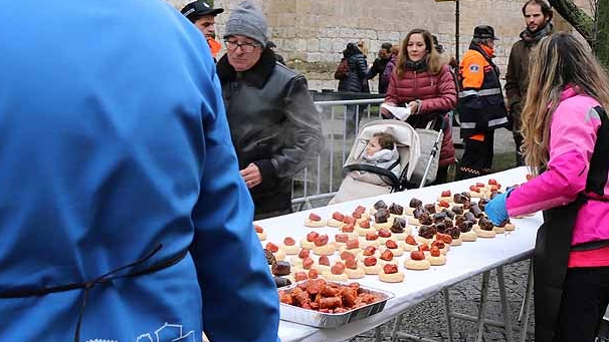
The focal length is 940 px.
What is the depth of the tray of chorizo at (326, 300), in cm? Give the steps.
Opposite edges: (278, 291), (385, 304)
Real size ≈ 37.2 cm
Size in the image = √((385 − 278)² + (304 − 291)²) = 108 px
Distance from the camera = focal length × real size ÷ size in the image = 940 × 37.2 ÷ 108 = 323.8 cm
